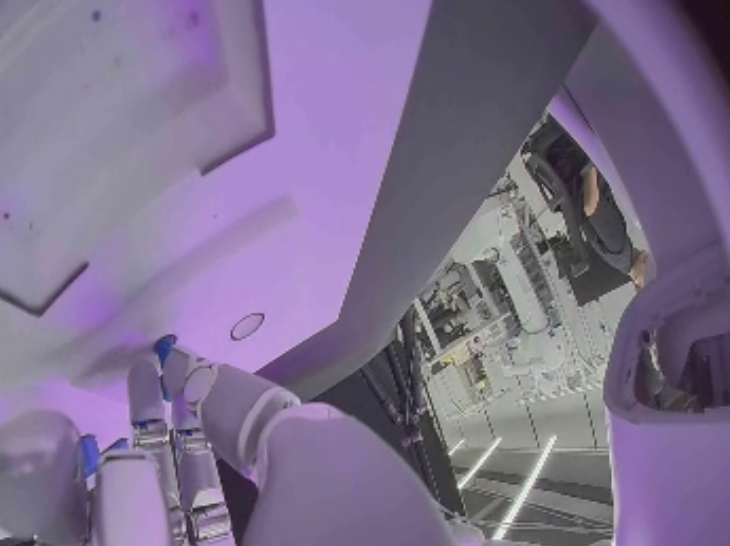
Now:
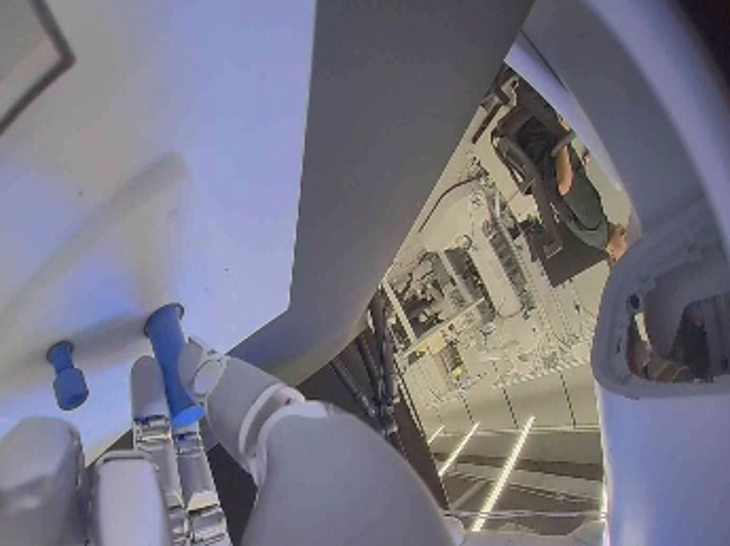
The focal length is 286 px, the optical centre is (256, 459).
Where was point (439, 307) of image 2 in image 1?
[464, 319]
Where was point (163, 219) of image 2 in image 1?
[266, 242]
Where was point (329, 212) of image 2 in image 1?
[384, 241]
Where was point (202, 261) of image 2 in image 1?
[283, 277]
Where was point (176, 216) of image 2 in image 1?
[275, 241]
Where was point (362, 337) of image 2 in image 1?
[392, 347]
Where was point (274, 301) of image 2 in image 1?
[327, 312]
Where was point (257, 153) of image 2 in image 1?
[342, 196]
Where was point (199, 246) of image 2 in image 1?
[285, 265]
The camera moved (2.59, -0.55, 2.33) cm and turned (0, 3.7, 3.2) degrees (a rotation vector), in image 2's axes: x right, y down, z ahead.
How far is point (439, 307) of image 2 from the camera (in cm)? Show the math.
In image 1: (464, 319)
Lens distortion: too large to triangulate
Estimated depth ~ 307.6 cm
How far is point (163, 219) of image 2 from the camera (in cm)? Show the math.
In image 1: (266, 242)
Lens distortion: too large to triangulate
Estimated depth ~ 8.4 cm
